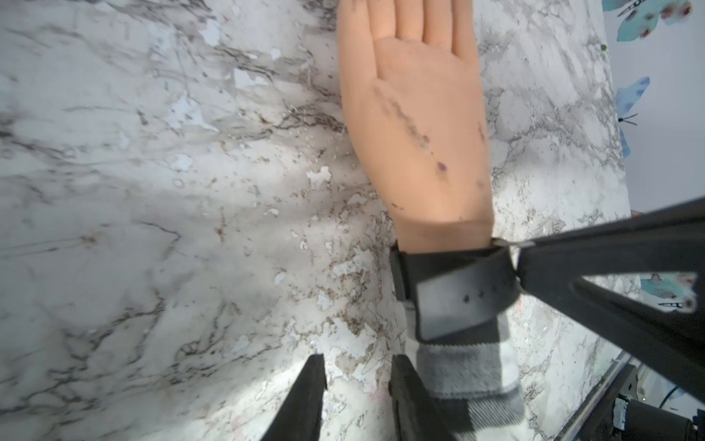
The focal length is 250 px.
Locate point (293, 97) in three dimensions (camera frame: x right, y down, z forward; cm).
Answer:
(-3.6, -6.9, 14.3)

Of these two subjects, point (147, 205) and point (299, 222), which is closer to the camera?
point (147, 205)

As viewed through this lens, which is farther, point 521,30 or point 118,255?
point 521,30

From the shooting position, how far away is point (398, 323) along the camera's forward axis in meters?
0.169

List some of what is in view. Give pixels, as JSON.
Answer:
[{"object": "black watch", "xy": [458, 282]}]

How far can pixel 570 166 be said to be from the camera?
34.0 cm

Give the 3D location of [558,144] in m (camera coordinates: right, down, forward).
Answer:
(0.267, -0.099, 0.325)

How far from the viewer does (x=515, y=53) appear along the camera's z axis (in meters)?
0.282

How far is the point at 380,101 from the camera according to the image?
4.30 inches

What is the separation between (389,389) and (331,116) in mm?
167

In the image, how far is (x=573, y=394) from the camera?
0.297 metres

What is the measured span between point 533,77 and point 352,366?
364 mm

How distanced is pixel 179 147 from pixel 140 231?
3.8 cm

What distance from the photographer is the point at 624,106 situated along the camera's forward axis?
506 millimetres

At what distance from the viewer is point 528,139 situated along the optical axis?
0.929 feet

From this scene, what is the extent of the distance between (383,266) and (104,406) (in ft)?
0.464

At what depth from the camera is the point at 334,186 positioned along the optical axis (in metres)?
0.152

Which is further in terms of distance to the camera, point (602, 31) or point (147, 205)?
point (602, 31)
